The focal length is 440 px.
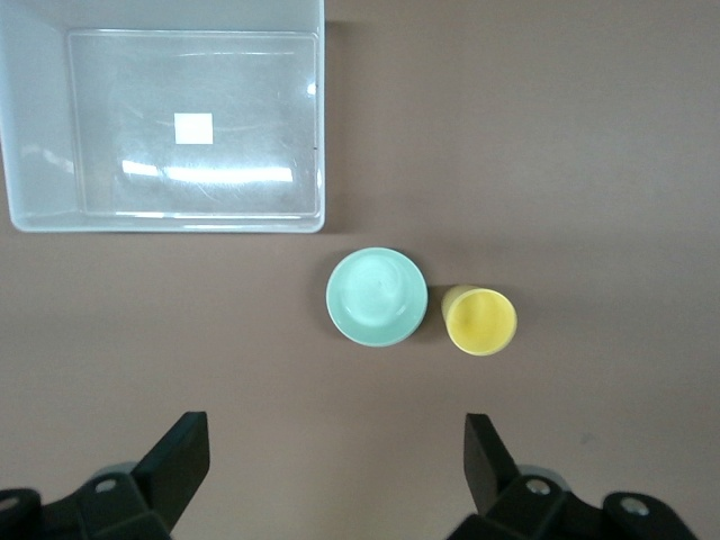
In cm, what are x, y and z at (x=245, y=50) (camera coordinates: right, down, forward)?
(-13.8, -26.4, 50.8)

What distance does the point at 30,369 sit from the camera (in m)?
0.556

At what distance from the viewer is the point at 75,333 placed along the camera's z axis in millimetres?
551

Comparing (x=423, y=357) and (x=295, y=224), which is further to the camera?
(x=423, y=357)

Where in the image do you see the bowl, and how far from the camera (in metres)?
(376, 297), 0.552 metres

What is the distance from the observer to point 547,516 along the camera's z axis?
94mm

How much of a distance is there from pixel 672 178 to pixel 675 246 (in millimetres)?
87

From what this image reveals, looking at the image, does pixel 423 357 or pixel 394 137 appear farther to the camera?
pixel 423 357

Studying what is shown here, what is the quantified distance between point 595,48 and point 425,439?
53.4 cm

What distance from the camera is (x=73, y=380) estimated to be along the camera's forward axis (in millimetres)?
560

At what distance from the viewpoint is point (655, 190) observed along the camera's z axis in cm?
54.5

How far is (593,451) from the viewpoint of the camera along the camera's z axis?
0.594m

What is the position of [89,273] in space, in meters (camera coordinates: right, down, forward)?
(-0.343, -0.001, 0.541)

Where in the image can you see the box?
(168, 221)

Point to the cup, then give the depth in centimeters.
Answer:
(482,318), 52.1 centimeters

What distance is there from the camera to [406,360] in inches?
22.41

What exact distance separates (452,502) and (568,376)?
0.771ft

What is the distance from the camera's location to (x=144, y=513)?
0.089 m

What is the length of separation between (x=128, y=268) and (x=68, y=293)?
84 millimetres
